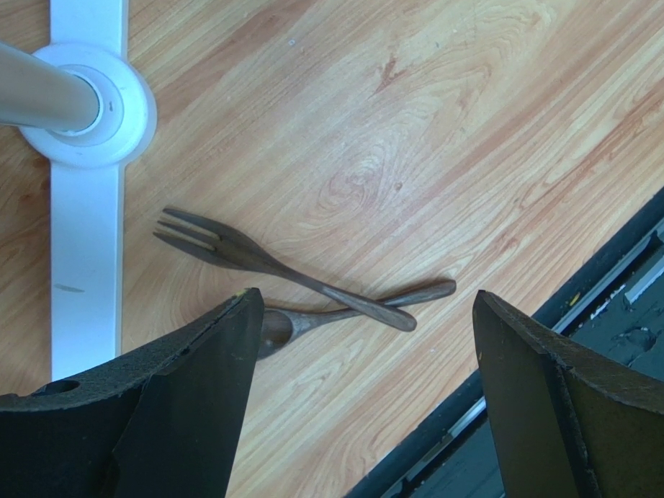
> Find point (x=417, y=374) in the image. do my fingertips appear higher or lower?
Higher.
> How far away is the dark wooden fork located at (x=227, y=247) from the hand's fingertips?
14.3cm.
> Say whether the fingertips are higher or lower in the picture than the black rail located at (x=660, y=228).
Lower.
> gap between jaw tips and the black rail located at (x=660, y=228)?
33.8cm.
